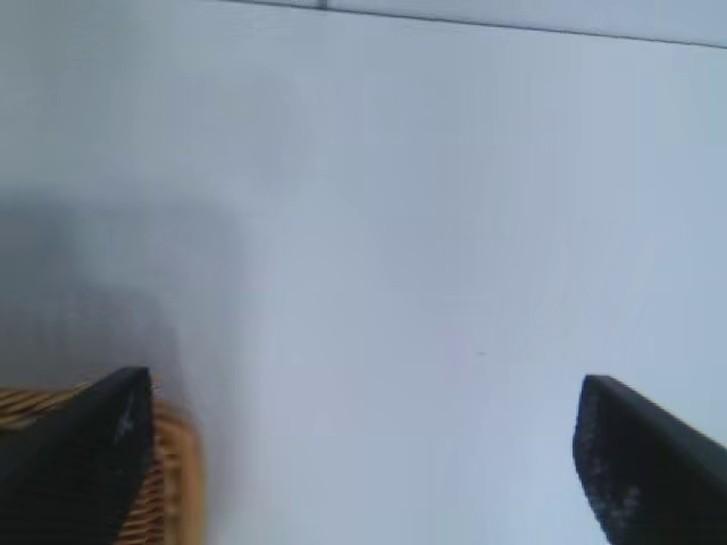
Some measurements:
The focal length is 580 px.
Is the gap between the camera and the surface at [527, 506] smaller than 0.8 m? yes
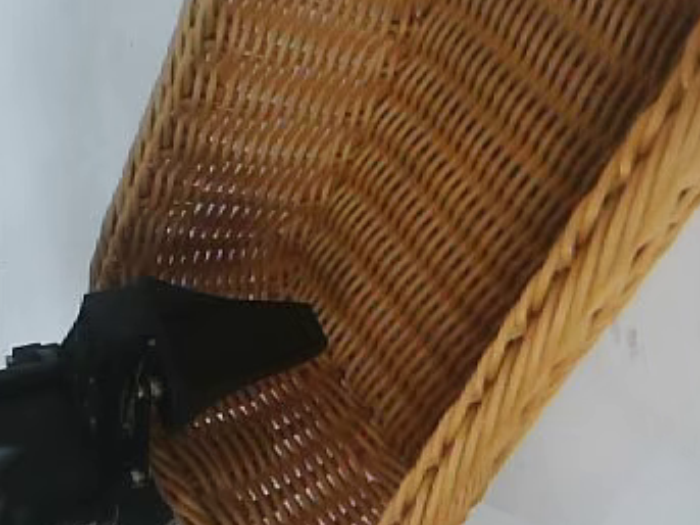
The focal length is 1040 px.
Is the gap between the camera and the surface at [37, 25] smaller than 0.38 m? no
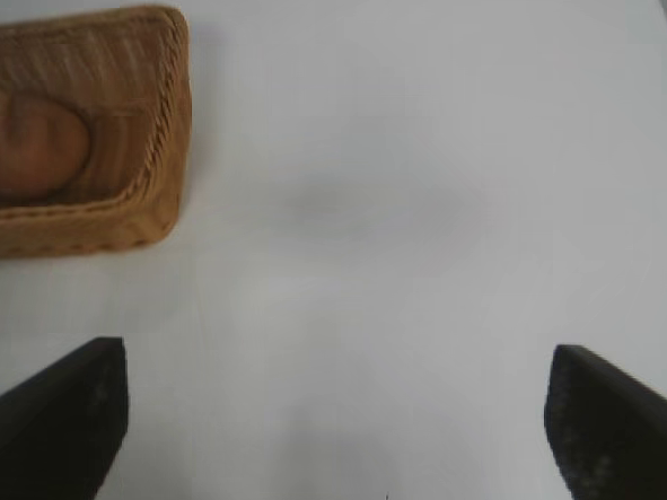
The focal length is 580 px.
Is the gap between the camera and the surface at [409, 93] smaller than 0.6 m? yes
